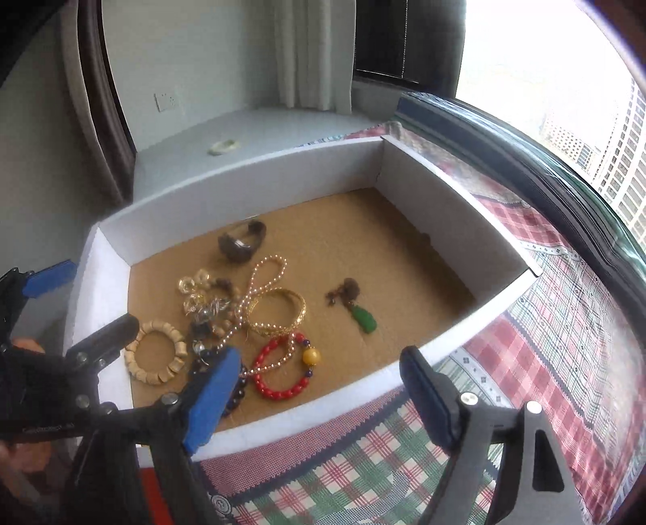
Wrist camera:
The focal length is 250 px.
* **closer: the point at (204, 330) or the point at (202, 137):** The point at (204, 330).
* **depth reading for the point at (241, 199):** 13 inches.
* **farther from lens, the point at (282, 428) or the point at (267, 310):** The point at (267, 310).
